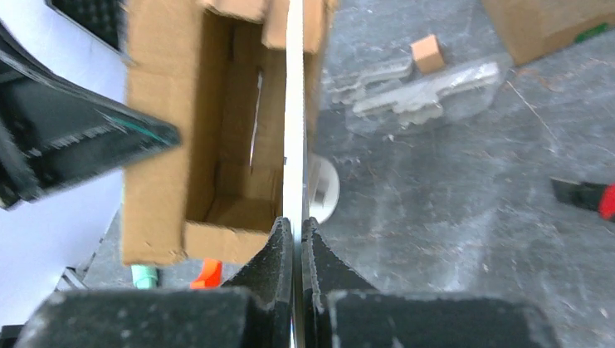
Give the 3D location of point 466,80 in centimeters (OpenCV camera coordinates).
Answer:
(15.1, -8.8, 34.2)

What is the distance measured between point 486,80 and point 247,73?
0.718ft

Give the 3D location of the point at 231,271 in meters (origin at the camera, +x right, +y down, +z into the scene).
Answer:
(-0.093, 0.120, 0.434)

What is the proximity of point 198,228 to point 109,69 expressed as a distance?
61.6 cm

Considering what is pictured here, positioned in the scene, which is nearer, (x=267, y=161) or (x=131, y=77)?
(x=131, y=77)

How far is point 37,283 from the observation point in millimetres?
665

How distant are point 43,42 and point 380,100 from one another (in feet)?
1.972

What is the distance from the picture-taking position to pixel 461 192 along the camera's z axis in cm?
31.2

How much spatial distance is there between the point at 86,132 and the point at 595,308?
33.2cm

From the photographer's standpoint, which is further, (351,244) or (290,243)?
(351,244)

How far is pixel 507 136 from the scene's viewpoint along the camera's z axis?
309 mm

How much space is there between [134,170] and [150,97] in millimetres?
46

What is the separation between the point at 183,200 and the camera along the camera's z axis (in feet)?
0.751

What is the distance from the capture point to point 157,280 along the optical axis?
50.1 cm

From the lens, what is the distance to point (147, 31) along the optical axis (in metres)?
0.205

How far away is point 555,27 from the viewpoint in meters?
0.290

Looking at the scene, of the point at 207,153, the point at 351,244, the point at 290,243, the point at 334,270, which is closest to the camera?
the point at 334,270

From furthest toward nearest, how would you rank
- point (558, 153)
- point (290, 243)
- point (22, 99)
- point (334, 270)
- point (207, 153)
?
1. point (558, 153)
2. point (207, 153)
3. point (22, 99)
4. point (290, 243)
5. point (334, 270)

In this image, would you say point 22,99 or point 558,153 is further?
point 558,153

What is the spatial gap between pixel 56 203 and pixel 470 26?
0.743m

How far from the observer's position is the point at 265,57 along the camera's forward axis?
0.280 m

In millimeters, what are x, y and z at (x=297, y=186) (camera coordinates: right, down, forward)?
(-4, 5, 131)

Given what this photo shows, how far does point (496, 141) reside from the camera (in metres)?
0.313
